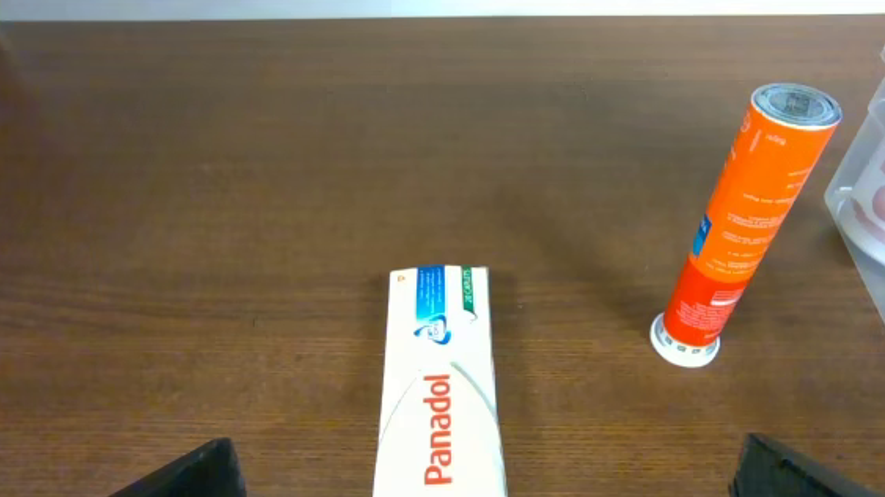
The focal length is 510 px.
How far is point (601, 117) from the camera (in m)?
0.418
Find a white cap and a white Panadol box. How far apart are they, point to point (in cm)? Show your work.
White cap: at (689, 356), depth ≈ 25.8 cm
White Panadol box: at (440, 471), depth ≈ 19.8 cm
Difference in the image plane ≈ 12.5 cm
Depth difference = 25.8 − 19.8 = 6.0 cm
Distance = √(difference in the image plane² + depth difference²) = √(12.5² + 6.0²) = 13.9 cm
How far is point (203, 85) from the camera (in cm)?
46.1
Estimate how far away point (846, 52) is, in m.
0.494
